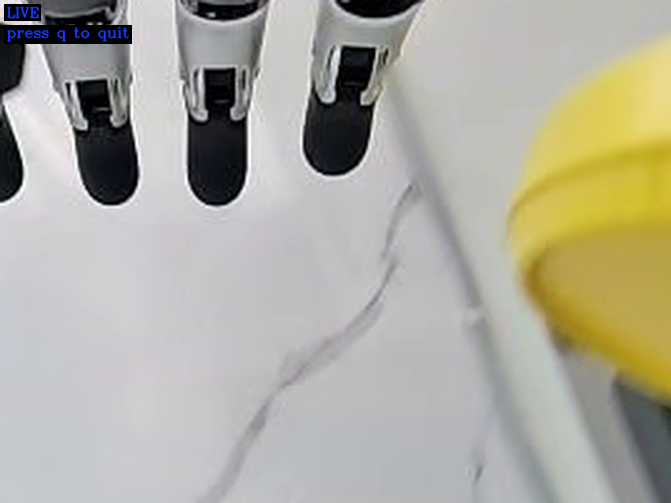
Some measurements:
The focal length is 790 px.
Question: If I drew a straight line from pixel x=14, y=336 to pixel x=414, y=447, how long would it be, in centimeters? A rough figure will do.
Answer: 25 cm

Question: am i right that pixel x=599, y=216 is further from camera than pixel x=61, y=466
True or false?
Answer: false

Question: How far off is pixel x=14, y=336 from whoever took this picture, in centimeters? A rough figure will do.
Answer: 45 cm

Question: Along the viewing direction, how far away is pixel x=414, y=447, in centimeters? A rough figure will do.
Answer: 47 cm

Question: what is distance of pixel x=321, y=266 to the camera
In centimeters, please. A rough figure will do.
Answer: 48 cm

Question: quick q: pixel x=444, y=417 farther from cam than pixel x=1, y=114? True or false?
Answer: true

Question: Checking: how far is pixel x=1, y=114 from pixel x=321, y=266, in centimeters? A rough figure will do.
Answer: 34 cm

